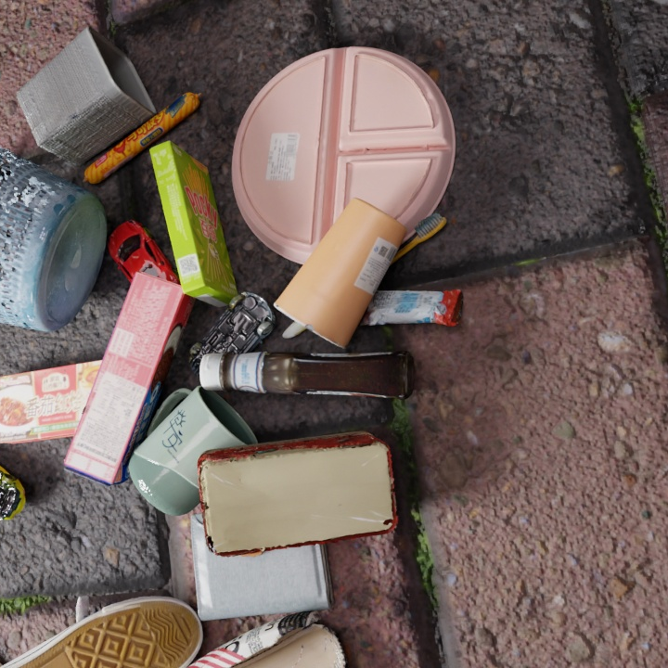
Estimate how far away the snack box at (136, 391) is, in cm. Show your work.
Endpoints: (165, 280), (91, 479)
Physical size ≈ 21.1 cm
Size in pixels = √((165 − 91)² + (479 − 280)²) = 212 px
Focal length ≈ 850 px
Distance = focal length × physical size ÷ size in pixels = 850 × 21.1 ÷ 212 = 84.6 cm
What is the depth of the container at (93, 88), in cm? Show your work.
Endpoints: (33, 136), (131, 62)
Physical size ≈ 13.4 cm
Size in pixels = √((131 − 33)² + (136 − 62)²) = 123 px
Distance = focal length × physical size ÷ size in pixels = 850 × 13.4 ÷ 123 = 92.6 cm
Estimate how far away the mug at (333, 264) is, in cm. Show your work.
Endpoints: (362, 200), (289, 338)
Physical size ≈ 14.2 cm
Size in pixels = √((362 − 289)² + (338 − 200)²) = 156 px
Distance = focal length × physical size ÷ size in pixels = 850 × 14.2 ÷ 156 = 77.4 cm
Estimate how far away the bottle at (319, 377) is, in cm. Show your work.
Endpoints: (199, 375), (413, 375)
Physical size ≈ 19.8 cm
Size in pixels = 413 − 199 = 214 px
Distance = focal length × physical size ÷ size in pixels = 850 × 19.8 ÷ 214 = 78.6 cm
